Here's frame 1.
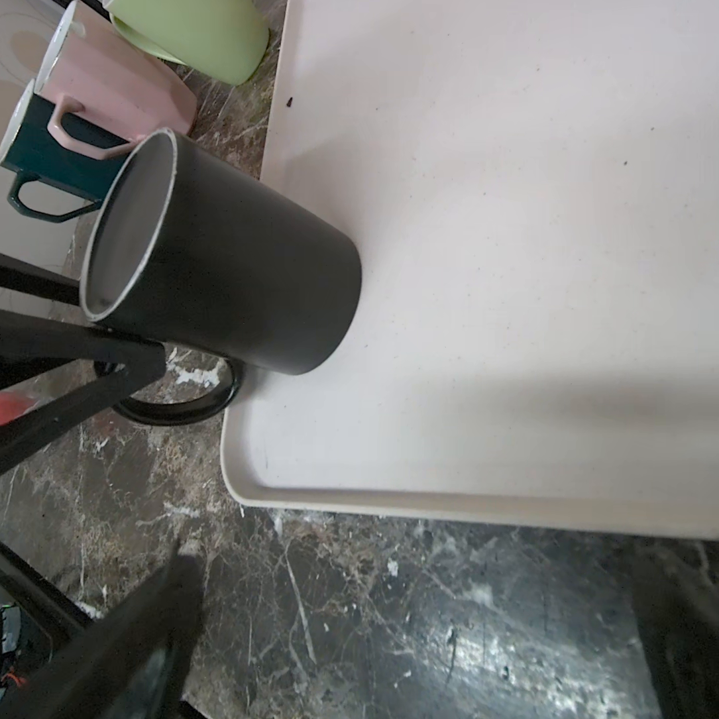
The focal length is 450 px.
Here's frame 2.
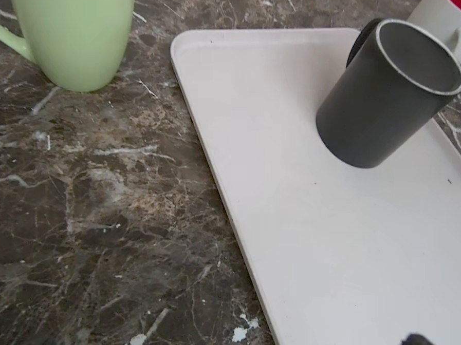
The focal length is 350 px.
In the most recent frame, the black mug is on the right.
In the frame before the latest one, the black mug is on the left.
